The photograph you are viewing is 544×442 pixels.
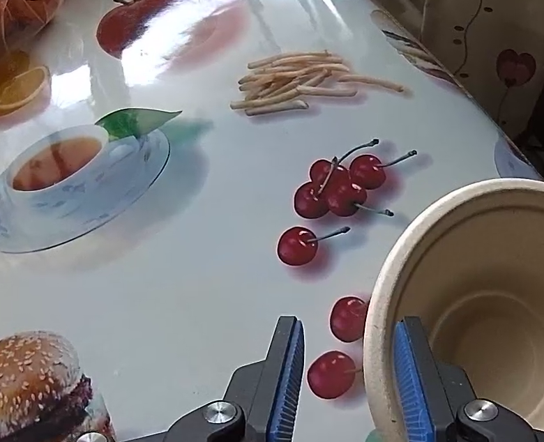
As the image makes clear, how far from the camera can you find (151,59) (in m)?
0.24

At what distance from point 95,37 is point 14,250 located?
0.15 m

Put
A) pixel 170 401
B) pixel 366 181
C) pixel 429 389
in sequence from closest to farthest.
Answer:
1. pixel 429 389
2. pixel 170 401
3. pixel 366 181

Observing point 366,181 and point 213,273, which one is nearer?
point 213,273

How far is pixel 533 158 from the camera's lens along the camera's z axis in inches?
25.70

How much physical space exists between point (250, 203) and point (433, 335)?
10.0 cm

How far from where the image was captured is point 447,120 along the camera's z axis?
0.22m

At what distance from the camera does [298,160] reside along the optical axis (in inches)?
8.19

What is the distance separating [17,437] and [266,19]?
26.4cm

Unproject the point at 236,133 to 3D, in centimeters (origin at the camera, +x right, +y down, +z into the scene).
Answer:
(-1.9, -4.4, 21.4)

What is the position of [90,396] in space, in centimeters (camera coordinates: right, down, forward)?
(-7.6, 7.0, 15.4)

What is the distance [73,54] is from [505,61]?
1.246 ft

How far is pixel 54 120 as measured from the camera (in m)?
0.21

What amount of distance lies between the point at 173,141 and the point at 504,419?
18.8 cm

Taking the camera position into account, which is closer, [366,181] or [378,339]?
[378,339]

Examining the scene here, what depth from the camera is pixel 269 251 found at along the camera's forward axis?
18.7 centimetres

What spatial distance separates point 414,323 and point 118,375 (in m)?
0.12

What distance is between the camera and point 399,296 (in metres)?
0.14

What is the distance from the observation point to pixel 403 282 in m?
0.14

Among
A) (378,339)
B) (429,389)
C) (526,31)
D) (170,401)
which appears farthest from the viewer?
(526,31)

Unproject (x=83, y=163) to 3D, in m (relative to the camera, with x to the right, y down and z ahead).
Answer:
(-0.097, -0.029, 0.203)

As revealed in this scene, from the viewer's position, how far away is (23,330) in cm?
16.3
